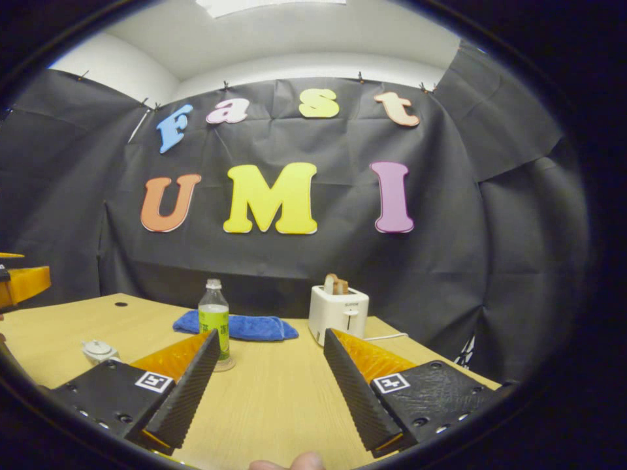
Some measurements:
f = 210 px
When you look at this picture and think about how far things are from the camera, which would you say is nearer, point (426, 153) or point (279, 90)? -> point (426, 153)
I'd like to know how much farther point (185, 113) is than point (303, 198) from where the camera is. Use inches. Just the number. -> 5.4
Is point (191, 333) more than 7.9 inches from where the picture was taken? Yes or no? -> Yes
